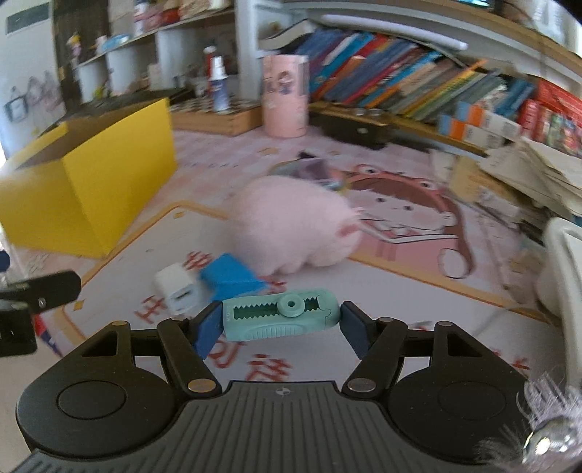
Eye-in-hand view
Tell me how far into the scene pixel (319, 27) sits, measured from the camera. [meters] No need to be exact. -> 0.49
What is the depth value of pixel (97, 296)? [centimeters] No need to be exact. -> 21
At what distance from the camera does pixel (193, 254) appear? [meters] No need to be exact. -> 0.25
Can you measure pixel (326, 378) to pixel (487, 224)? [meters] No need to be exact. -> 0.29
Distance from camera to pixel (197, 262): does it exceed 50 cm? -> no
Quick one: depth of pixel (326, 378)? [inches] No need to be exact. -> 6
